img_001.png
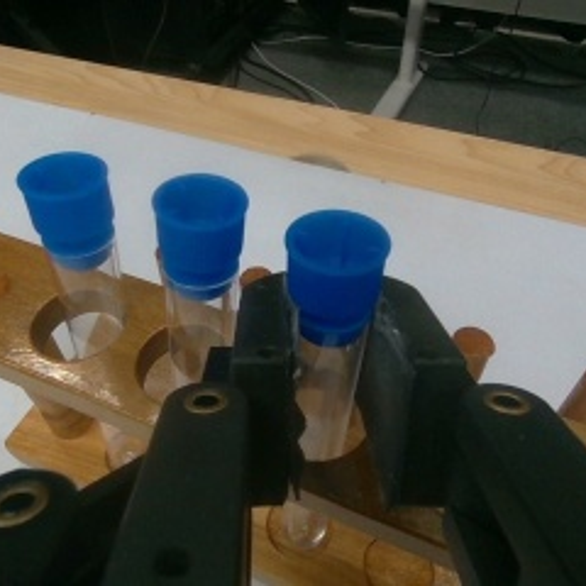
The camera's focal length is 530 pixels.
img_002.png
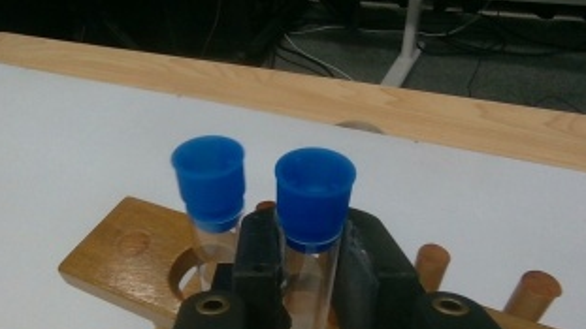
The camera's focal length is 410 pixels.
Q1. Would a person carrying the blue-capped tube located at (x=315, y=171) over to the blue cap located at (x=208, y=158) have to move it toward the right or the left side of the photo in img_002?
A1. Left

